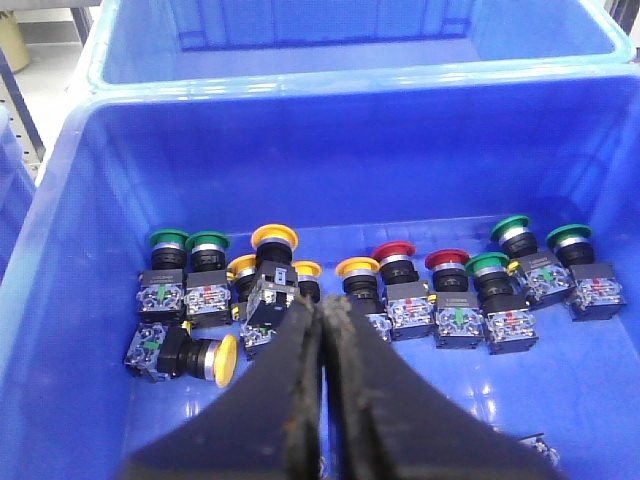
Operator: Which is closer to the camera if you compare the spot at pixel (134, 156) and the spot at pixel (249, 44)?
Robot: The spot at pixel (134, 156).
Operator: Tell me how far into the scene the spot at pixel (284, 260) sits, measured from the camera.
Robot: About 38.2 cm.
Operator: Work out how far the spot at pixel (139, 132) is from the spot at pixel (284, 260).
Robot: About 14.3 cm.
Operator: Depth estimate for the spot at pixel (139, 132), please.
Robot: About 36.0 cm.
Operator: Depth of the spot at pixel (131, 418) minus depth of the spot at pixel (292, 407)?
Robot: About 29.2 cm.
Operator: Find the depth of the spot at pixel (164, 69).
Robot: About 56.6 cm.
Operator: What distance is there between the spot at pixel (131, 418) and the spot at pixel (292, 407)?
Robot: About 34.2 cm.
